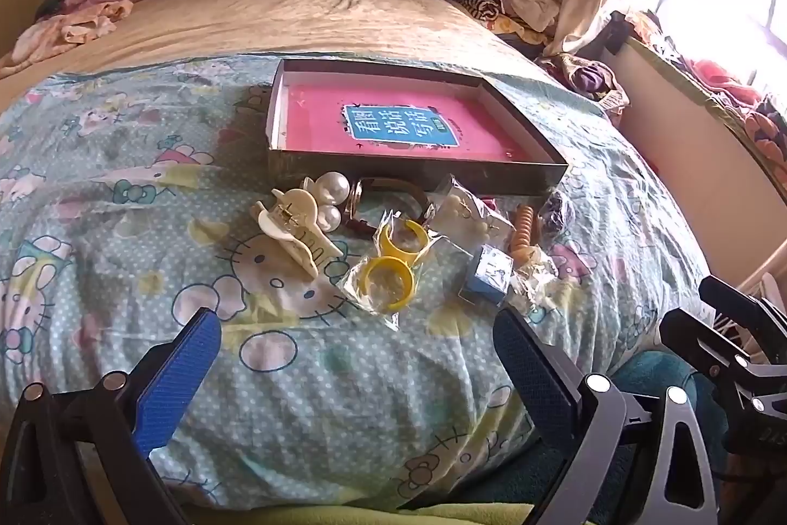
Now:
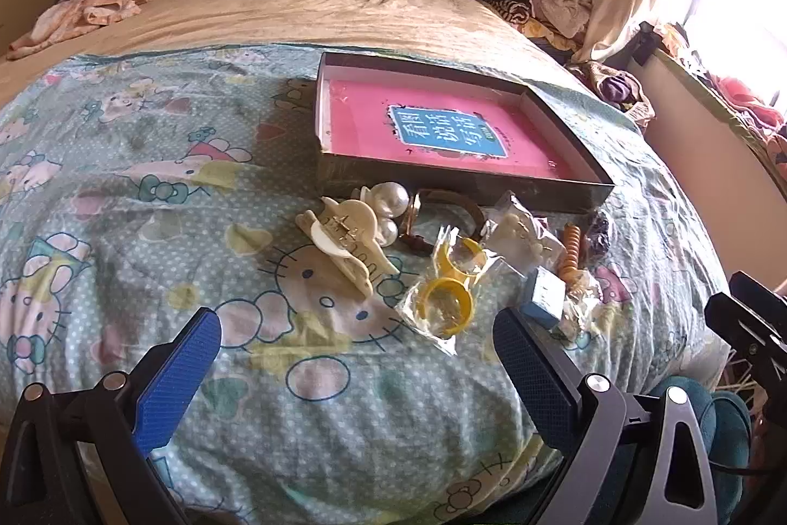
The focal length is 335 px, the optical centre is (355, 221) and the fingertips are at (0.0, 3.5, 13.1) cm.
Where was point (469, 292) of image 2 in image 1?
[410, 269]
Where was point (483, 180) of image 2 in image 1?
[431, 167]
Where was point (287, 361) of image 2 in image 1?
[240, 336]
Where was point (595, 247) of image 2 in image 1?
[548, 225]
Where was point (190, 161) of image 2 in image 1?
[159, 166]
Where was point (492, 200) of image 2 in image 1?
[435, 185]
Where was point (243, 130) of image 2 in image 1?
[207, 136]
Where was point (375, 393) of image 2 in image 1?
[321, 365]
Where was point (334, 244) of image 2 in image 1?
[280, 229]
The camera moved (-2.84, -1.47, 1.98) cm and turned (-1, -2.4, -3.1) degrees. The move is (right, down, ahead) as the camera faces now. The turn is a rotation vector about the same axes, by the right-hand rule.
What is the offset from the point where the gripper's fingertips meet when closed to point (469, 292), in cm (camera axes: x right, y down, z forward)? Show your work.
Match in image 1: (410, 269)
Lens distortion: too large to triangulate
Estimated depth: about 20.2 cm
Right of the camera: about 7.3 cm
Down from the camera: about 4.5 cm
Offset = (right, down, depth) - fingertips = (7.3, 4.5, 20.2) - (0.0, 3.5, 13.1) = (7.3, 1.0, 7.1) cm
Is that point where the fingertips would close? no
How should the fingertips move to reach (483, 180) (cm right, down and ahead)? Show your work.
Match in image 1: (431, 167)
Lens distortion: too large to triangulate
Estimated depth: about 24.9 cm
Right of the camera: about 10.1 cm
Down from the camera: about -3.3 cm
Offset = (right, down, depth) - fingertips = (10.1, -3.3, 24.9) - (0.0, 3.5, 13.1) = (10.1, -6.8, 11.8) cm
Is that point where the fingertips would close? no
